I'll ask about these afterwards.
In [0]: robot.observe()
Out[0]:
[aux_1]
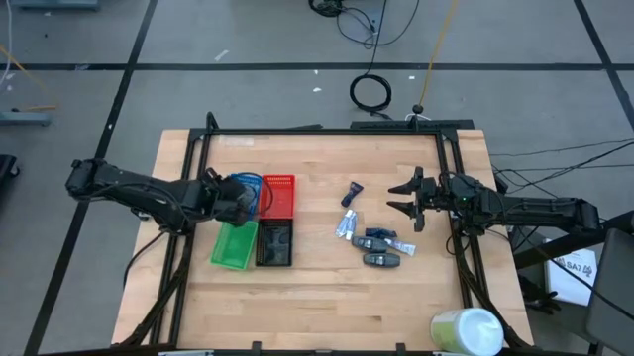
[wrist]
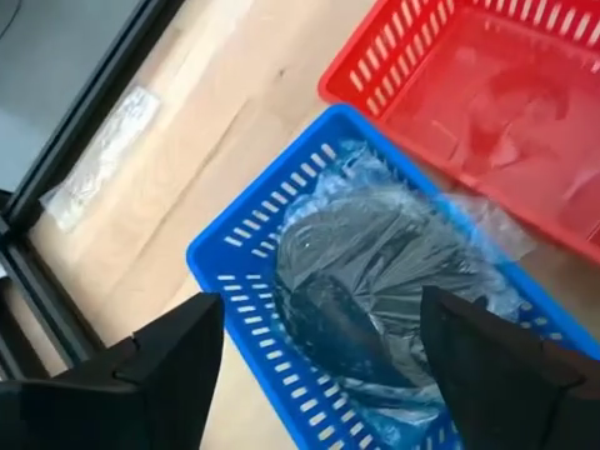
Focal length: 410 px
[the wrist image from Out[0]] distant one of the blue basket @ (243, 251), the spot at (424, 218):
The blue basket @ (243, 251)
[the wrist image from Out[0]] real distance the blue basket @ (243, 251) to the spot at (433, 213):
9 cm
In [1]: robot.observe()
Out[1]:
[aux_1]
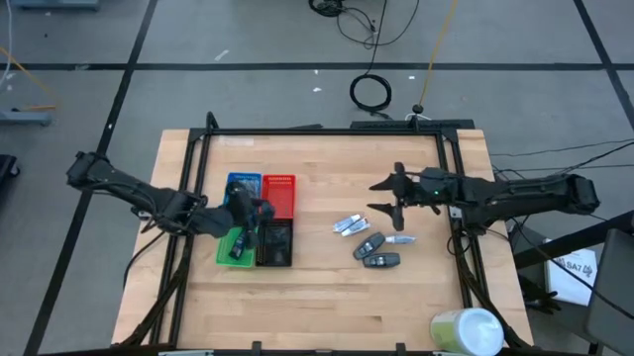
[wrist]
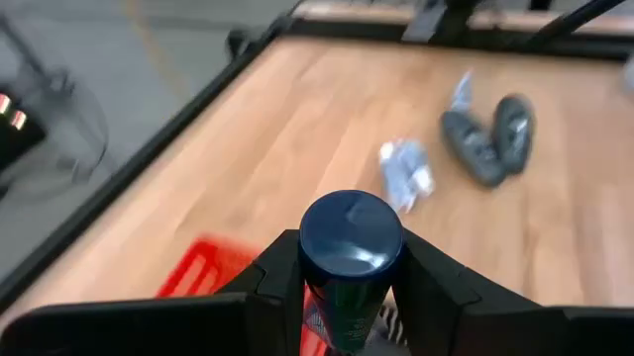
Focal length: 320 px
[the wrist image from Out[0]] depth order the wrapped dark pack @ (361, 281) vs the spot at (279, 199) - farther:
The spot at (279, 199)
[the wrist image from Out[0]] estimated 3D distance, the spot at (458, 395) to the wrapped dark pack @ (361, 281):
8 cm
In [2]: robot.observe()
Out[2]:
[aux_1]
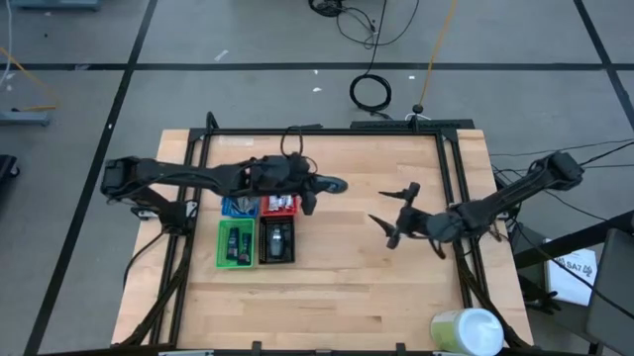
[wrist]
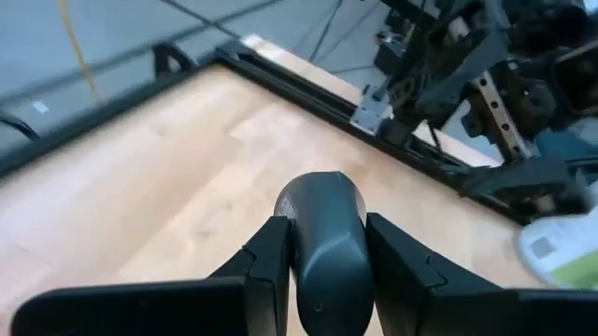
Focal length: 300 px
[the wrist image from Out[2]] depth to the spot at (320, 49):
281 cm
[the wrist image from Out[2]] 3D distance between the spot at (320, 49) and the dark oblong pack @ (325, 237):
297 cm
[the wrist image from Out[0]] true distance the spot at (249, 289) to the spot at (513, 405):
15 cm
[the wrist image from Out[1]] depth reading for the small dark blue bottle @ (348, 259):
8 cm
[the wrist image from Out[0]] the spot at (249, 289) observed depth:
21 cm
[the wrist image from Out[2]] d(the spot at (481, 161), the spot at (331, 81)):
35 cm
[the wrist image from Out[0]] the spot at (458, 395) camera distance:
9 cm
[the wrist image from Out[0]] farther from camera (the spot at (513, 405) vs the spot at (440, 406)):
The spot at (440, 406)
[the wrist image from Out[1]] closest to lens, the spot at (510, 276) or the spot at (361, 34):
The spot at (510, 276)
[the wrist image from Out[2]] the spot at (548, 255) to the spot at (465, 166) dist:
18 cm
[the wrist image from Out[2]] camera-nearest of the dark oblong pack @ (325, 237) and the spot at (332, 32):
The dark oblong pack @ (325, 237)
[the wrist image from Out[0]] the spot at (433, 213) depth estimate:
17 cm
